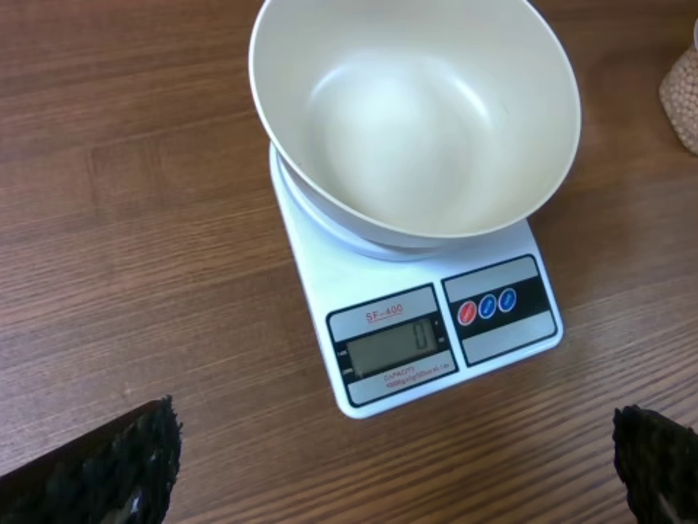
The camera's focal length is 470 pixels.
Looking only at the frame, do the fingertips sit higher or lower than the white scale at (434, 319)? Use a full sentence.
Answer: The fingertips are lower in the frame.
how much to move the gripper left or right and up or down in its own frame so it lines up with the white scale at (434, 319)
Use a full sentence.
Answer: Aligning the claw with the white scale at (434, 319) in the end effector's frame takes 1.6 cm right and 8.2 cm down.
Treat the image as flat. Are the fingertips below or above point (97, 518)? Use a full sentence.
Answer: In the image, the fingertips are above point (97, 518).
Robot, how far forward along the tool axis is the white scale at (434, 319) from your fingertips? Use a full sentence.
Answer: Only counting the approach direction, the white scale at (434, 319) is forward of the fingertip plane by 16.8 cm.
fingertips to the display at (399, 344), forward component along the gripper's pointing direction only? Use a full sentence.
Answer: Moving straight along its axis, the tool tip reaches the level of the display at (399, 344) after 15.5 cm.
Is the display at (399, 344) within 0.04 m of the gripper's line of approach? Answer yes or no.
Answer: No.
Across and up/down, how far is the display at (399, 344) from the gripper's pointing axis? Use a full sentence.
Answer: Aligning the claw with the display at (399, 344) in the gripper's frame takes 0.5 cm left and 9.1 cm down.
